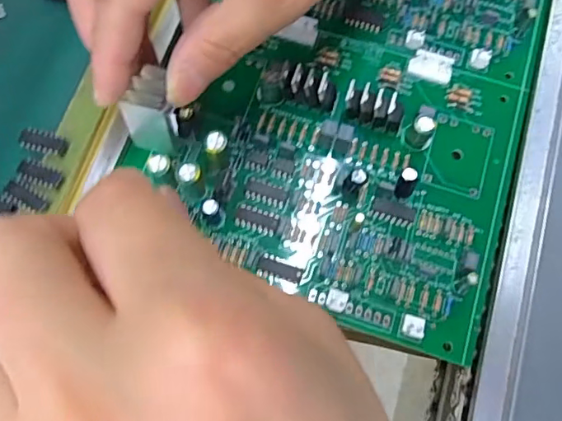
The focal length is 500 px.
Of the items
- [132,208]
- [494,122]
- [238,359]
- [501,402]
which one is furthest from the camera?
[494,122]

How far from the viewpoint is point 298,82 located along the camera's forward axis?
0.724 ft

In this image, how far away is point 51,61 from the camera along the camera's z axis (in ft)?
0.740

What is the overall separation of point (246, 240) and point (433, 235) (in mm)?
80

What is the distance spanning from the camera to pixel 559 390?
0.187m

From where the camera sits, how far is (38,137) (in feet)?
0.662

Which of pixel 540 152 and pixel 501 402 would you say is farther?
pixel 540 152

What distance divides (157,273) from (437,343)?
0.151 metres

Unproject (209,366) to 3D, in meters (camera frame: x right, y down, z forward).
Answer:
(-0.010, 0.023, 0.073)

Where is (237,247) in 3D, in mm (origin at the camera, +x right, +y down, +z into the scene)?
(-18, 16, 210)

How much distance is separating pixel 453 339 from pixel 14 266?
0.169 meters

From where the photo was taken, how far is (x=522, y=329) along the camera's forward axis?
197mm

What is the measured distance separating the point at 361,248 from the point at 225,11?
0.351 ft

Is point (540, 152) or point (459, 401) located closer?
point (459, 401)

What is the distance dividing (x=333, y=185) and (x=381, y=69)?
6.3cm

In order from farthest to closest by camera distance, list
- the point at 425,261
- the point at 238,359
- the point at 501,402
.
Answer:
1. the point at 425,261
2. the point at 501,402
3. the point at 238,359

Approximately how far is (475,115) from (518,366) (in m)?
0.111

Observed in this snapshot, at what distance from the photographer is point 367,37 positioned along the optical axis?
0.808 ft

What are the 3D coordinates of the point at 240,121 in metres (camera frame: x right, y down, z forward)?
(-0.019, -0.040, 0.229)

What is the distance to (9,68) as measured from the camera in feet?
0.738

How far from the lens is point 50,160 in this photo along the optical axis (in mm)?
199

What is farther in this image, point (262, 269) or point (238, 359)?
point (262, 269)

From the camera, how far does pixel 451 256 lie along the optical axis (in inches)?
8.39
